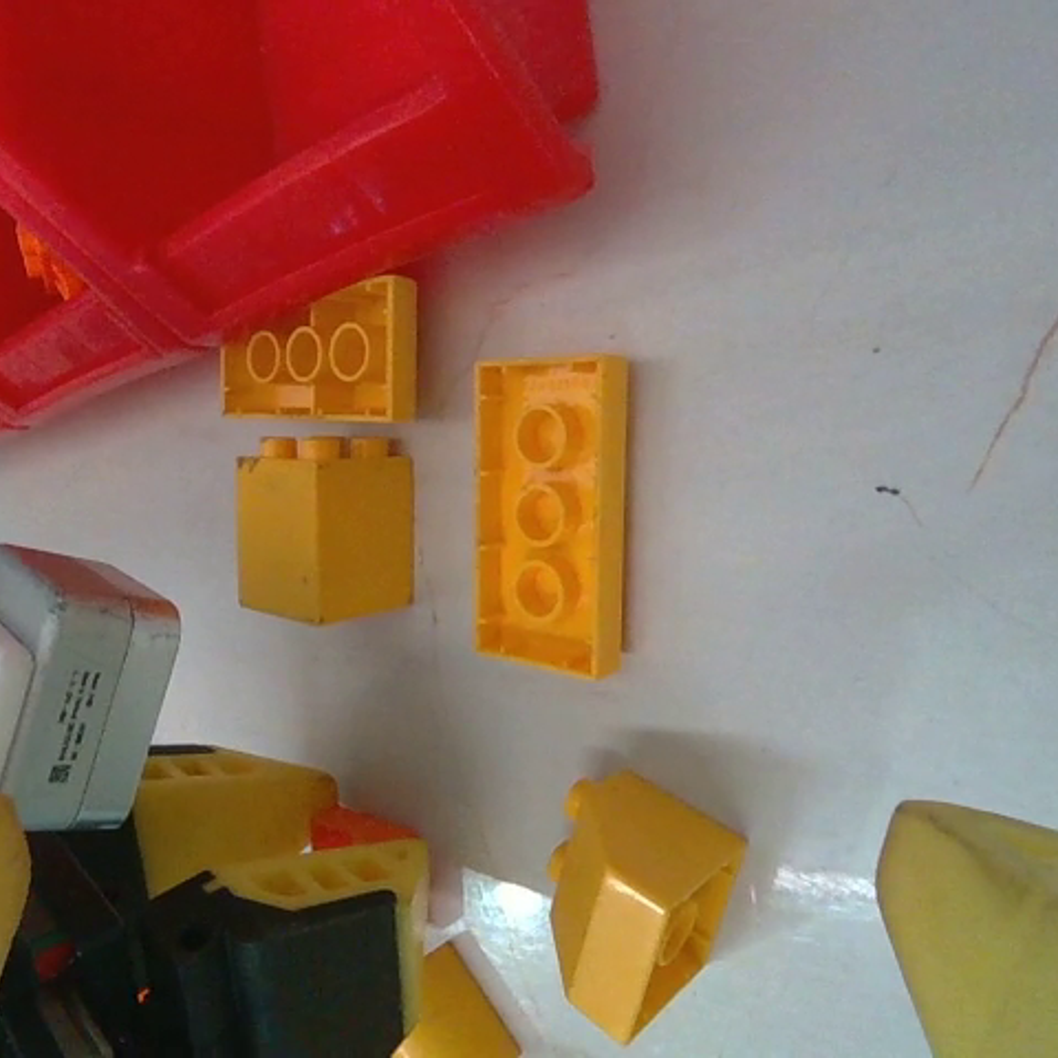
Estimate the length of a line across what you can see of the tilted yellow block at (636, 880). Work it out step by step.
True size ≈ 4.4 cm
Endpoints: (587, 1017), (668, 793)
Size in pixels = √((668 − 587)² + (1017 − 793)²) = 238 px
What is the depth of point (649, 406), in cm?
17.0
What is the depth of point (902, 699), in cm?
14.4
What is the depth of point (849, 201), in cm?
14.2
